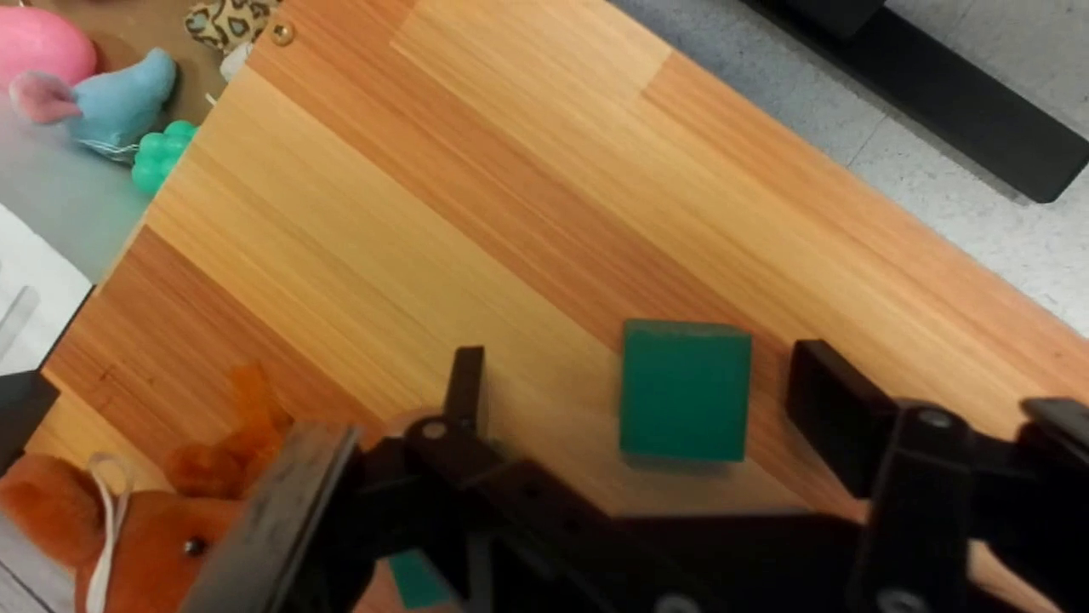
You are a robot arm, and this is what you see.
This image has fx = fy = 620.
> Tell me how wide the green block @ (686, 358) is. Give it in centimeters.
3.3
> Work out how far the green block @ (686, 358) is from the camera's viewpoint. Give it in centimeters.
16.5
